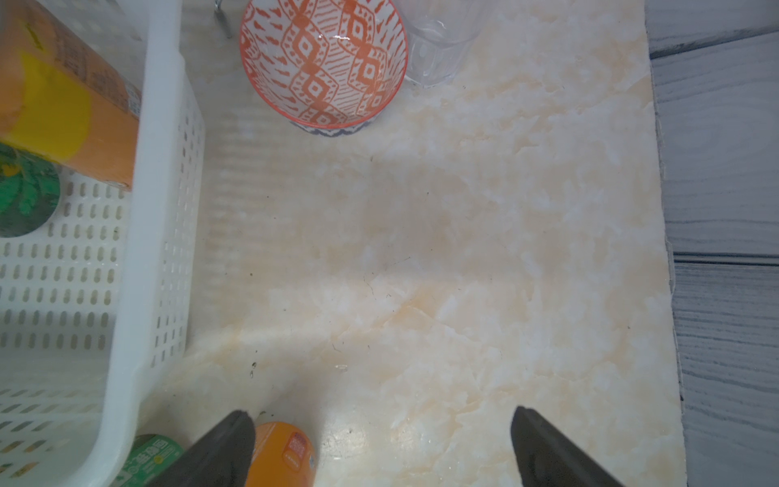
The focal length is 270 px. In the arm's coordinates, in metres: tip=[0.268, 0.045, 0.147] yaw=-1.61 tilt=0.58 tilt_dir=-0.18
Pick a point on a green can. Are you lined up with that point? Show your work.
Green can: at (155, 452)
Where the gripper would land: (371, 339)
Error right in the picture ≈ -0.149 m
Error up in the picture ≈ -0.067 m
Picture right, in the arm's axes = (cos(yaw), sin(yaw)) = (cos(-1.61), sin(-1.61)) = (-0.039, -0.999)
Picture up, in the arm's axes = (-sin(yaw), cos(yaw)) = (0.999, -0.039)
Move = error right × picture right + error up × picture up = -0.149 × (-0.039, -0.999) + (-0.067) × (0.999, -0.039) = (-0.061, 0.151) m
Goal = tip + move = (0.268, 0.045) + (-0.061, 0.151) = (0.207, 0.196) m
Distance to move = √((-0.061)² + 0.151²) = 0.163 m
Lined up (within 0.02 m)? 0.163 ≥ 0.02, so no
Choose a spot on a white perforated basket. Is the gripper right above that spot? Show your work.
White perforated basket: at (95, 278)
Where the gripper would land: (371, 339)
Error right in the picture ≈ -0.215 m
Error up in the picture ≈ 0.046 m
Picture right, in the arm's axes = (cos(yaw), sin(yaw)) = (cos(-1.61), sin(-1.61)) = (-0.039, -0.999)
Picture up, in the arm's axes = (-sin(yaw), cos(yaw)) = (0.999, -0.039)
Move = error right × picture right + error up × picture up = -0.215 × (-0.039, -0.999) + 0.046 × (0.999, -0.039) = (0.054, 0.213) m
Goal = tip + move = (0.268, 0.045) + (0.054, 0.213) = (0.322, 0.258) m
Distance to move = √(0.054² + 0.213²) = 0.220 m
Lined up (within 0.02 m)? 0.220 ≥ 0.02, so no
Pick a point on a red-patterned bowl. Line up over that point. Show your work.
Red-patterned bowl: at (323, 51)
Where the gripper would land: (371, 339)
Error right in the picture ≈ -0.045 m
Error up in the picture ≈ 0.225 m
Picture right, in the arm's axes = (cos(yaw), sin(yaw)) = (cos(-1.61), sin(-1.61)) = (-0.039, -0.999)
Picture up, in the arm's axes = (-sin(yaw), cos(yaw)) = (0.999, -0.039)
Move = error right × picture right + error up × picture up = -0.045 × (-0.039, -0.999) + 0.225 × (0.999, -0.039) = (0.227, 0.036) m
Goal = tip + move = (0.268, 0.045) + (0.227, 0.036) = (0.495, 0.081) m
Distance to move = √(0.227² + 0.036²) = 0.230 m
Lined up to begin with (within 0.02 m)? 0.230 ≥ 0.02, so no
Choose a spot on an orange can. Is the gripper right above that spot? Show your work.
Orange can: at (282, 459)
Where the gripper would land: (371, 339)
Error right in the picture ≈ -0.059 m
Error up in the picture ≈ -0.064 m
Picture right, in the arm's axes = (cos(yaw), sin(yaw)) = (cos(-1.61), sin(-1.61)) = (-0.039, -0.999)
Picture up, in the arm's axes = (-sin(yaw), cos(yaw)) = (0.999, -0.039)
Move = error right × picture right + error up × picture up = -0.059 × (-0.039, -0.999) + (-0.064) × (0.999, -0.039) = (-0.062, 0.061) m
Goal = tip + move = (0.268, 0.045) + (-0.062, 0.061) = (0.206, 0.106) m
Distance to move = √((-0.062)² + 0.061²) = 0.087 m
Lined up (within 0.02 m)? 0.087 ≥ 0.02, so no
